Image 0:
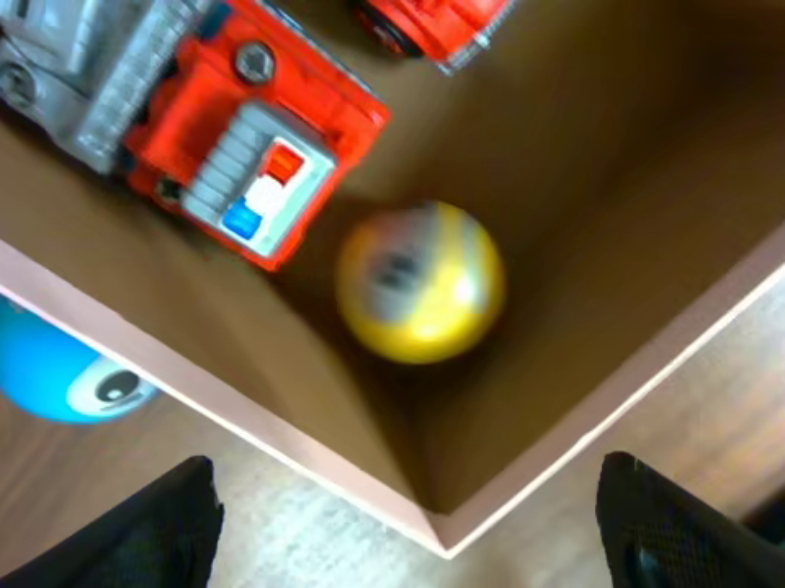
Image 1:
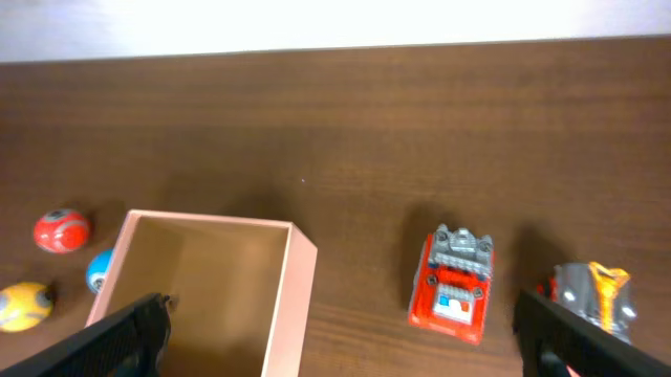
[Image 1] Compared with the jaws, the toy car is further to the right in the image.
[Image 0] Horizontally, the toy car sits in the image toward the left.
